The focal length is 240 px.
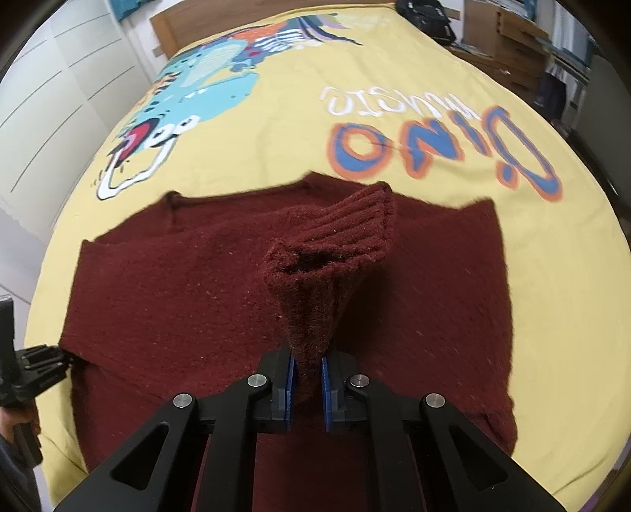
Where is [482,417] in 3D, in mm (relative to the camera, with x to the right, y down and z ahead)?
(125, 107, 119)

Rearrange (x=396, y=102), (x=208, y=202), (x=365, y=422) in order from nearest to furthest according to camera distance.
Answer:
(x=365, y=422) < (x=208, y=202) < (x=396, y=102)

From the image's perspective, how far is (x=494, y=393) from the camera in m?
0.119

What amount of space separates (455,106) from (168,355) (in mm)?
528

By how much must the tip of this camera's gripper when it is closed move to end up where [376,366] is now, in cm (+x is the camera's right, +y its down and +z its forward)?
(4.3, 2.7, 2.0)

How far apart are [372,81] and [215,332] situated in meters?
0.490

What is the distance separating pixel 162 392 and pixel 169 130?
50.3 cm

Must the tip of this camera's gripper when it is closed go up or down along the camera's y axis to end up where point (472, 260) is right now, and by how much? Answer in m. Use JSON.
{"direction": "up", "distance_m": 0.044}

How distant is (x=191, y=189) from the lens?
10.96 inches

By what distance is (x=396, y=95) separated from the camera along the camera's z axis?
0.318 meters

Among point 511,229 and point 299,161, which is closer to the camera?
point 511,229

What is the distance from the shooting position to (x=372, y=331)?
15.8 centimetres

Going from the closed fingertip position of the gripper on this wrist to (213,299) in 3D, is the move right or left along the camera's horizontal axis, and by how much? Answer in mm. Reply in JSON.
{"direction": "left", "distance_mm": 78}

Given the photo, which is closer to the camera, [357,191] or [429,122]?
[357,191]

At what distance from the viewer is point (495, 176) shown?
8.14 inches

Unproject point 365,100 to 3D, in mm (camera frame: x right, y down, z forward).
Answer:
(88, -273, 315)

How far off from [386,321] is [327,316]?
0.283 feet

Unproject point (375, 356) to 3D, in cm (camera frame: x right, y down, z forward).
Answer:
(4.3, 5.7, 15.2)

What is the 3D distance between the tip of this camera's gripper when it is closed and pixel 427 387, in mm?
87

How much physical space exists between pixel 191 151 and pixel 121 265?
8.56 inches

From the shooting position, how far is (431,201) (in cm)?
21.2

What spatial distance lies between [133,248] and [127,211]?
0.441 ft

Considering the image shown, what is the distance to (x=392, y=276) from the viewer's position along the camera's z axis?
0.169 m

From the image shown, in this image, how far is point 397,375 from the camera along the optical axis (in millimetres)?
143

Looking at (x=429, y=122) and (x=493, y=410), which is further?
(x=429, y=122)

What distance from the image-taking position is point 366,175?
237mm

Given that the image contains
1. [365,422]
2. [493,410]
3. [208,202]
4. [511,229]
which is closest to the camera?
[365,422]
